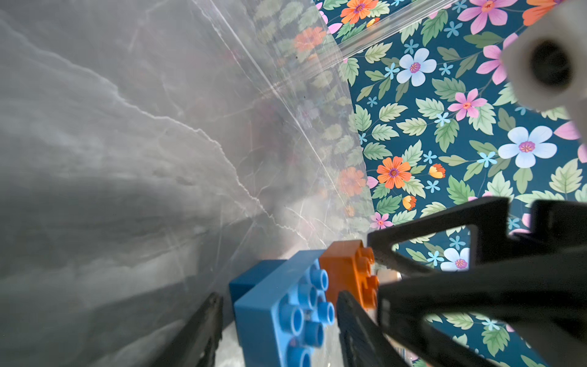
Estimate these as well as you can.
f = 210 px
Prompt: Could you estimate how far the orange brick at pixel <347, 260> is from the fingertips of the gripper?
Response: ~3.6 centimeters

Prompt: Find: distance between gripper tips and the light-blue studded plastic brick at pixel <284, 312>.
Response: ~2.8 centimeters

